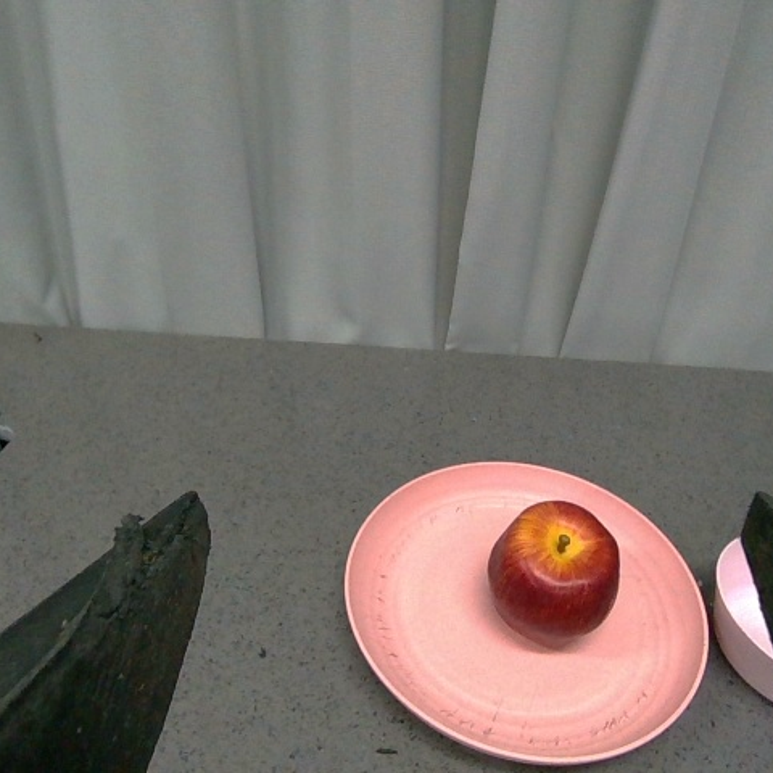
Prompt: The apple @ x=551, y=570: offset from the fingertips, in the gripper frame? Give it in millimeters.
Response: Right by 71 mm; down by 201 mm; forward by 188 mm.

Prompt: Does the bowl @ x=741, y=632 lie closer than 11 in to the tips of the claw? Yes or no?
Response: No.

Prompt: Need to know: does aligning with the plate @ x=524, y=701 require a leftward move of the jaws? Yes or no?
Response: No.

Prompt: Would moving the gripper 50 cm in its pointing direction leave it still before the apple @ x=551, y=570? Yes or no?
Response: No.

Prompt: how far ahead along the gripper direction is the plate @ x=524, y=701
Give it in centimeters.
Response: 15.2 cm.

